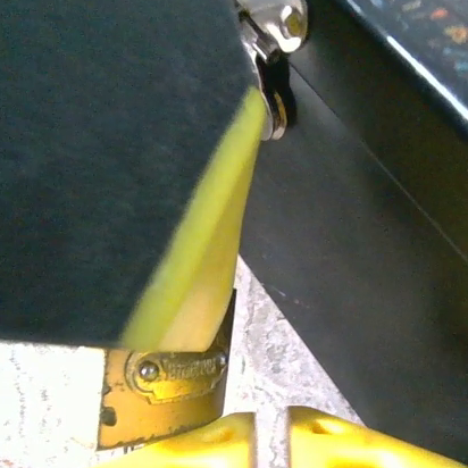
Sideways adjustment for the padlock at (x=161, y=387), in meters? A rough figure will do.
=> Left by 0.02 m
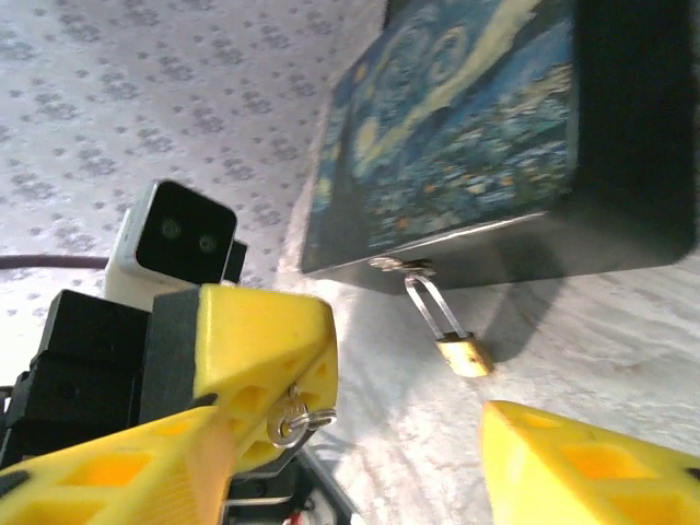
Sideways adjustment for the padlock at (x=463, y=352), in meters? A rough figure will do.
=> Right by 0.07 m
